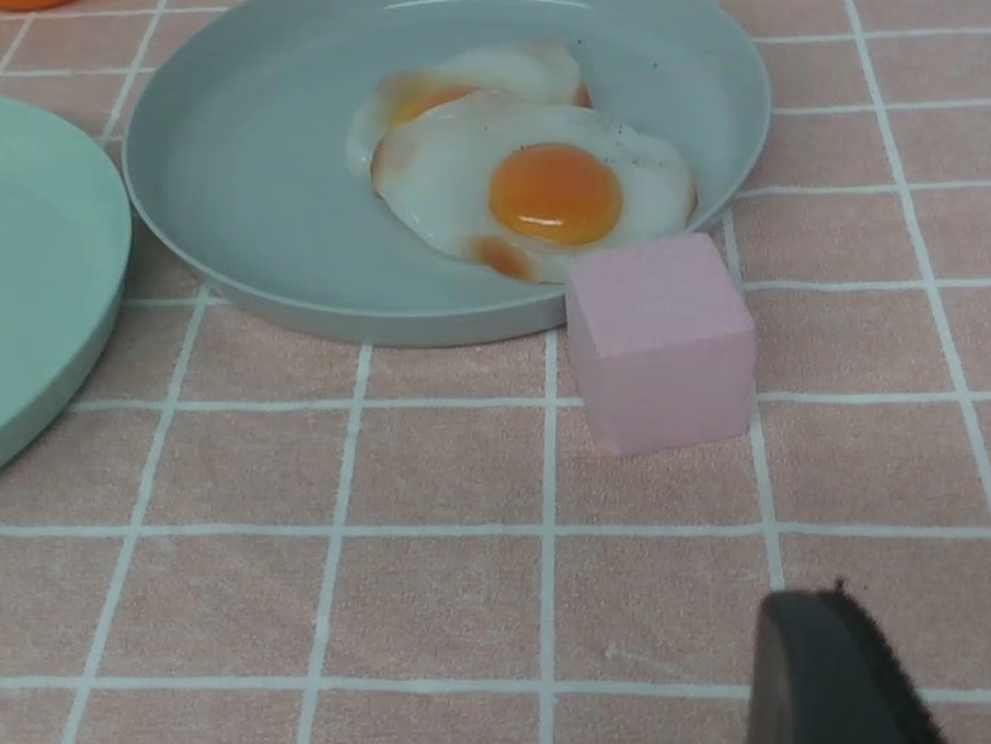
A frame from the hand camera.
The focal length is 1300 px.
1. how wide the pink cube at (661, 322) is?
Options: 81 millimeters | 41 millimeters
41 millimeters
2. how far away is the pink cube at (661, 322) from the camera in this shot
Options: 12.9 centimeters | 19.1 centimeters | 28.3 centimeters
28.3 centimeters
